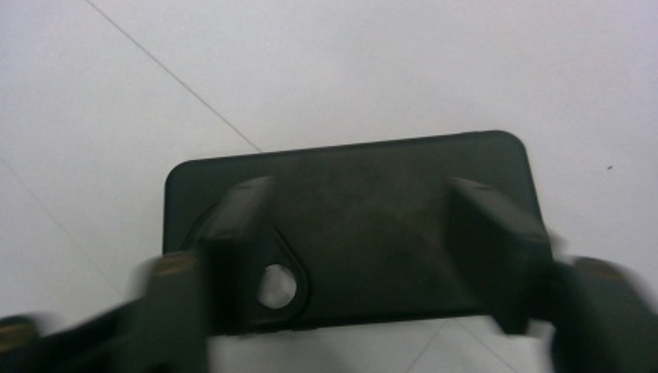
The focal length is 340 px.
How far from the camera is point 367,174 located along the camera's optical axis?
0.151 m

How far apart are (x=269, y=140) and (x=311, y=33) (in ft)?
0.210

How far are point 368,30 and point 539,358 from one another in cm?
17.1

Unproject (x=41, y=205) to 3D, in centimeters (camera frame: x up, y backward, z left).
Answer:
(-1.0, -16.8, 14.4)

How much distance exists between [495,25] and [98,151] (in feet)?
0.708

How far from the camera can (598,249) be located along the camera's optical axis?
145 millimetres

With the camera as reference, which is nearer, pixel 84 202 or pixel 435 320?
pixel 435 320

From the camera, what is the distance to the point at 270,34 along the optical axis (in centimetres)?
18.2

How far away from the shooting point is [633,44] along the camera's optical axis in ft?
0.545

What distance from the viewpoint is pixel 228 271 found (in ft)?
0.233

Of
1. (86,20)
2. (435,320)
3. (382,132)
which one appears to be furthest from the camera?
(86,20)

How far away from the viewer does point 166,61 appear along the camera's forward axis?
183 mm

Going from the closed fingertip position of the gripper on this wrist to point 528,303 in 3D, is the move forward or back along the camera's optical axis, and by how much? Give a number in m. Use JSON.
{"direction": "back", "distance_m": 0.043}

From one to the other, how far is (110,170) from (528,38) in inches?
8.78

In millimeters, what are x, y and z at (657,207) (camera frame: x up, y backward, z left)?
(-9, -147, -144)

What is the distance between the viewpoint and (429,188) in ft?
0.484

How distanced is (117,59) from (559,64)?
233mm

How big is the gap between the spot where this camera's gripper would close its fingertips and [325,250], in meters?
0.039

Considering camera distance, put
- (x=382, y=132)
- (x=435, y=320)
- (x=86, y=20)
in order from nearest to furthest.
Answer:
1. (x=435, y=320)
2. (x=382, y=132)
3. (x=86, y=20)

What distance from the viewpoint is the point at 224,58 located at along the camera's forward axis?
18.1cm

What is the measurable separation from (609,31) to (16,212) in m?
0.311

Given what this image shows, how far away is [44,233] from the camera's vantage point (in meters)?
0.164

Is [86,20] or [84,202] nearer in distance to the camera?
[84,202]

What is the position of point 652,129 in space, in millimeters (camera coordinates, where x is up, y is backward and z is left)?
(26, -156, -150)

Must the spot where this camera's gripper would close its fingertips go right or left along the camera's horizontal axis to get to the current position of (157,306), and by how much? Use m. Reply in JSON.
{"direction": "left", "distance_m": 0.038}

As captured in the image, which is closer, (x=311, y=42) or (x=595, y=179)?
(x=595, y=179)

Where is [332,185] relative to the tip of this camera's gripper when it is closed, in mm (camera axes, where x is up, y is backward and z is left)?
(7, -38, 7)
